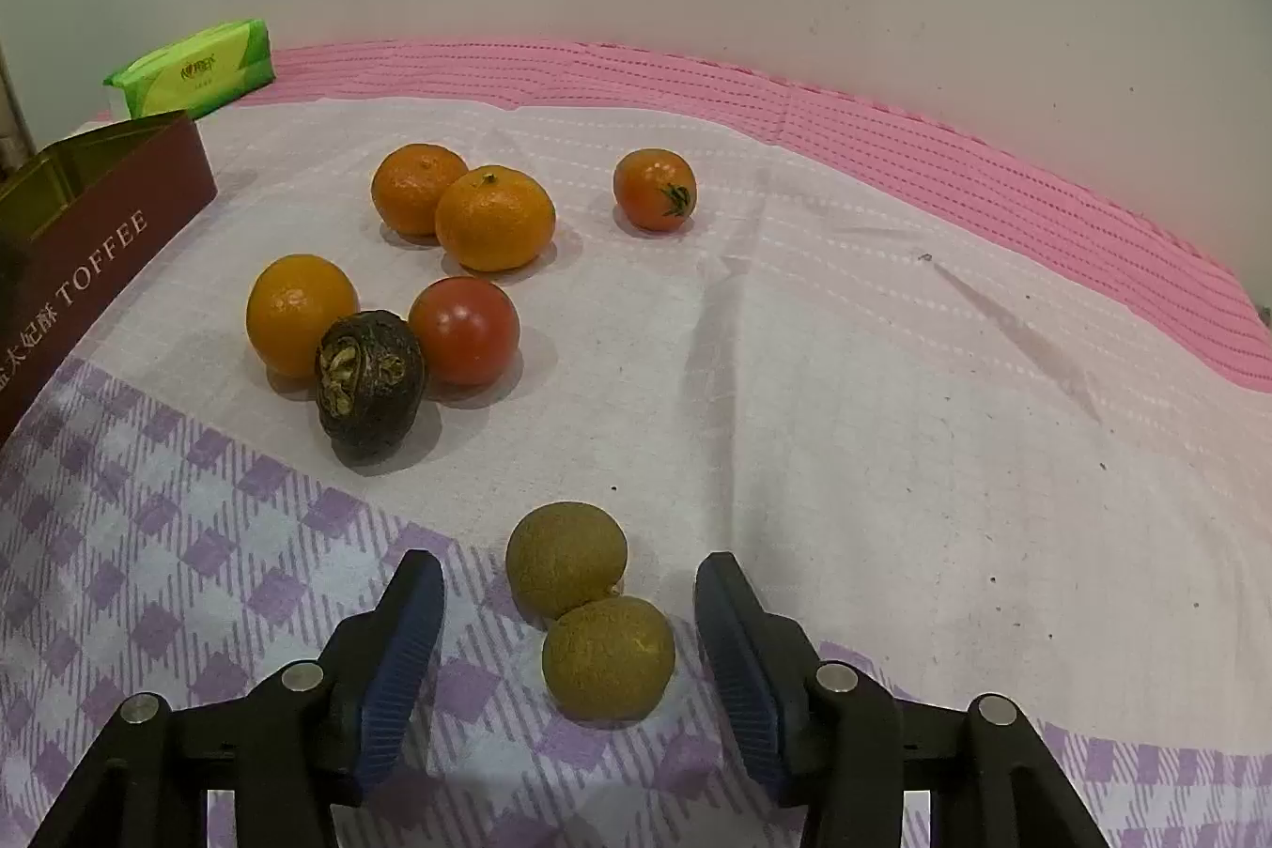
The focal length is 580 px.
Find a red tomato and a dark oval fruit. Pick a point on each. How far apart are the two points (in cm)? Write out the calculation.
Red tomato: pixel (461, 319), depth ≈ 14.4 cm
Dark oval fruit: pixel (373, 375), depth ≈ 12.9 cm
Difference across the image ≈ 2.4 cm
Depth difference = 14.4 − 12.9 = 1.5 cm
Straight-line distance = √(difference across the image² + depth difference²) = √(2.4² + 1.5²) = 2.8 cm
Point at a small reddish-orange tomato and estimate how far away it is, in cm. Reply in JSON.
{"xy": [655, 188], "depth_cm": 19.5}
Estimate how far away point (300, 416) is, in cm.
15.5
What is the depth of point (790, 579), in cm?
12.2
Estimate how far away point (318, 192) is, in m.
0.24
